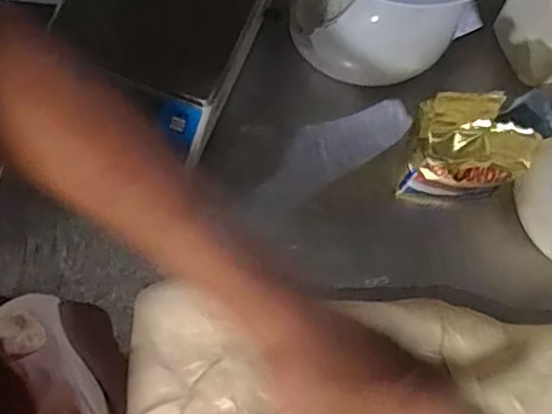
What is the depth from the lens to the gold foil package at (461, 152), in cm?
54.8
